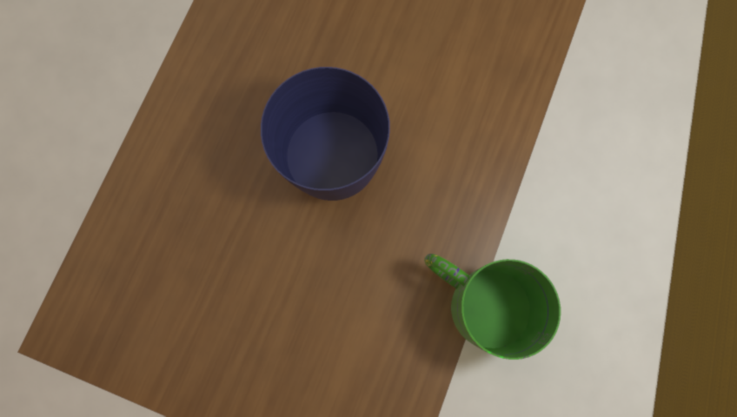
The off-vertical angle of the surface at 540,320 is 2°.
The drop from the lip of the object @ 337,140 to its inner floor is 0.080 m.
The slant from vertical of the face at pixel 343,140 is 90°.
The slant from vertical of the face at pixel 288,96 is 5°.
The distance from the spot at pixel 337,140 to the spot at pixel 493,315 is 0.218 m.
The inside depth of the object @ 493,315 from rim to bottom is 0.071 m.
